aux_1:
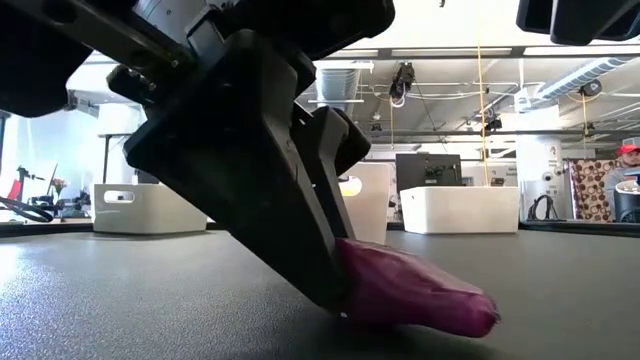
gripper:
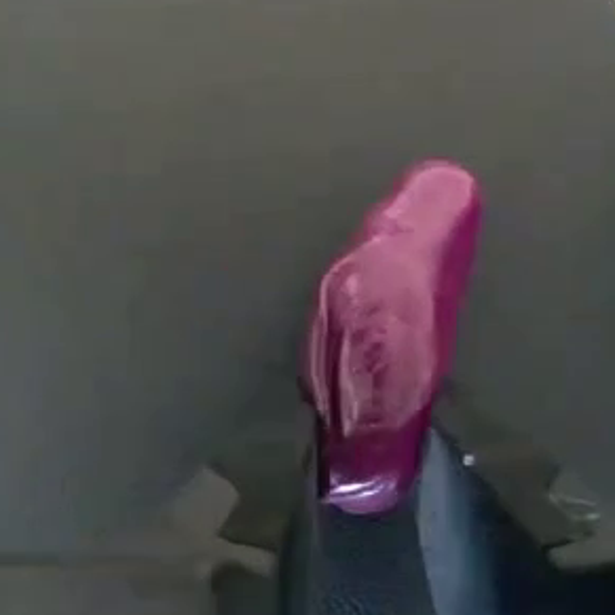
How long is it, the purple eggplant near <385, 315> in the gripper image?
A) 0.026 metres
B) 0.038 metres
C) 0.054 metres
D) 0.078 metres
C)
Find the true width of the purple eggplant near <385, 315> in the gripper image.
0.021 metres
